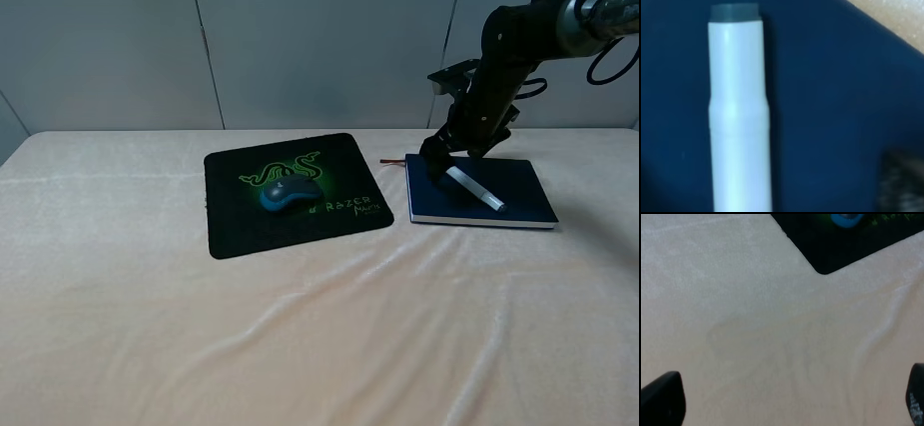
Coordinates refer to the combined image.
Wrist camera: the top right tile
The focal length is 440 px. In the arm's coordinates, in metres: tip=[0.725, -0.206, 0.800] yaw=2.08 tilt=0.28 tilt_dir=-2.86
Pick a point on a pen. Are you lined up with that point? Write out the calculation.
Pen: pixel (737, 127)
Where the gripper would land: (720, 160)
Error right in the image ≈ 0.005 m
Error up in the image ≈ 0.010 m
Image right, in the arm's axes = (cos(yaw), sin(yaw)) = (cos(2.08), sin(2.08)) = (-0.487, 0.873)
Image up, in the arm's axes = (-sin(yaw), cos(yaw)) = (-0.873, -0.487)
Move = error right * image right + error up * image up = 0.005 * (-0.487, 0.873) + 0.010 * (-0.873, -0.487) = (-0.011, -0.001) m
Goal = tip + move = (0.725, -0.206) + (-0.011, -0.001) = (0.714, -0.207) m
Distance to move = sqrt((-0.011)^2 + (-0.001)^2) = 0.011 m
Lined up (within 0.02 m)? 0.011 < 0.02, so yes
